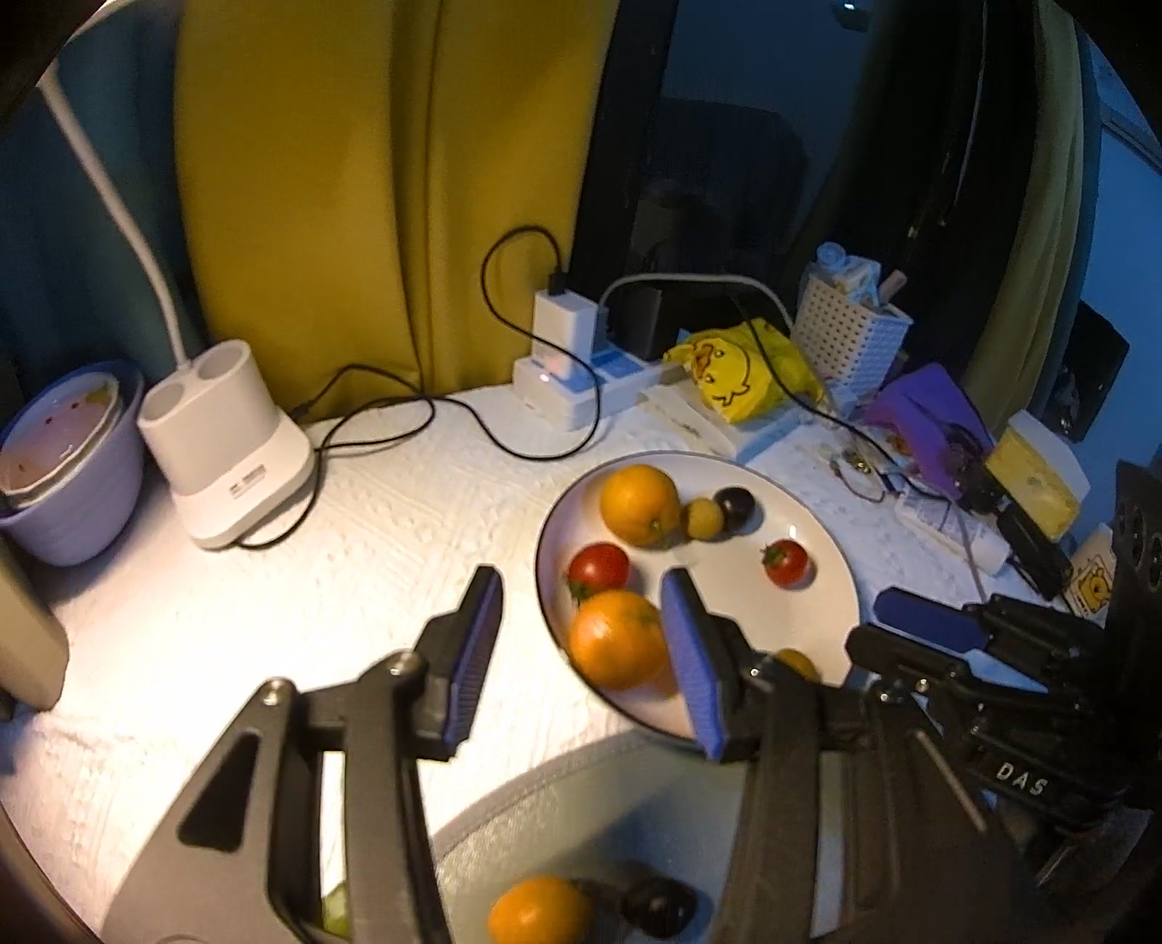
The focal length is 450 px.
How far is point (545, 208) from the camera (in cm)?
25.7
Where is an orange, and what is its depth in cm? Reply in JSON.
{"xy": [639, 496], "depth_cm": 22.4}
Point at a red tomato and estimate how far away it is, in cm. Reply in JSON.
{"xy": [599, 568], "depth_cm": 20.3}
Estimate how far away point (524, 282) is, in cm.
29.7
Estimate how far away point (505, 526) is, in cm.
25.3
